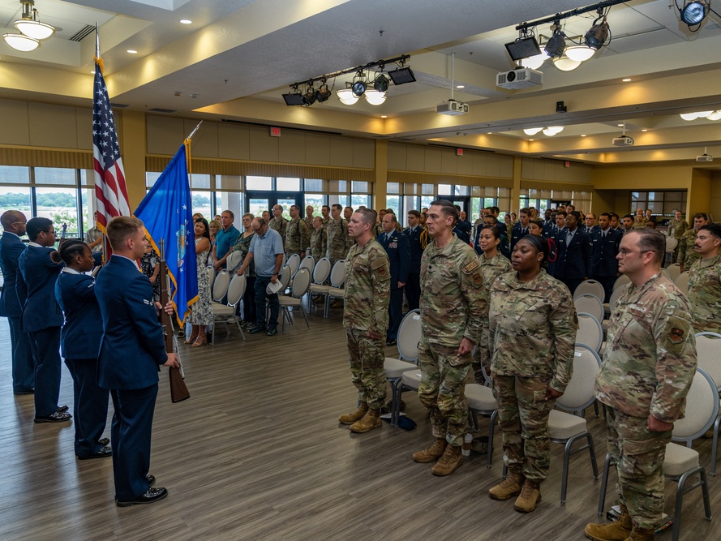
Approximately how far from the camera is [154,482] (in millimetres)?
3499

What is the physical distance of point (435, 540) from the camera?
9.54 ft

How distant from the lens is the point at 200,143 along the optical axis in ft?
40.1

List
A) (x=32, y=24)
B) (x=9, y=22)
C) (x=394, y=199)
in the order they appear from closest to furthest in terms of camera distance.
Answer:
1. (x=32, y=24)
2. (x=9, y=22)
3. (x=394, y=199)

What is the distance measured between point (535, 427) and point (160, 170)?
10.8 metres

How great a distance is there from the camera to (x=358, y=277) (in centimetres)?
413

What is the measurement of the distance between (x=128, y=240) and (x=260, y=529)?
181cm

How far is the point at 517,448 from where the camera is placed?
127 inches

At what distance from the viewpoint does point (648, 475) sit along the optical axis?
100 inches

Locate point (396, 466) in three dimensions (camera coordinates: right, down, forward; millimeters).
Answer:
(260, 1395, 3735)

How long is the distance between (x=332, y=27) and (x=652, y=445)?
16.9 ft

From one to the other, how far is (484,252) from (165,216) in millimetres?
2776

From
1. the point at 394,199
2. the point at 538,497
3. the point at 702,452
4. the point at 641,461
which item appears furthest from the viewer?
the point at 394,199

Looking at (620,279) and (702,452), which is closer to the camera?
(702,452)

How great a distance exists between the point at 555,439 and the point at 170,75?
23.9 ft

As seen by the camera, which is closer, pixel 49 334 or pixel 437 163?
pixel 49 334

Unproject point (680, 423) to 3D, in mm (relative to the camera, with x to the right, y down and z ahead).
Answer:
(1855, 890, 3008)

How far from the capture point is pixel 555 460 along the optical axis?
3.87 m

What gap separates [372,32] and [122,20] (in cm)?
395

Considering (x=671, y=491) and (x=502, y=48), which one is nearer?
(x=671, y=491)

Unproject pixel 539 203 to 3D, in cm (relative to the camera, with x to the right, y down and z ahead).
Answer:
(733, -272, 2133)

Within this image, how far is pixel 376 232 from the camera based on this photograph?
10128mm

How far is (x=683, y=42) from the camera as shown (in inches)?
304
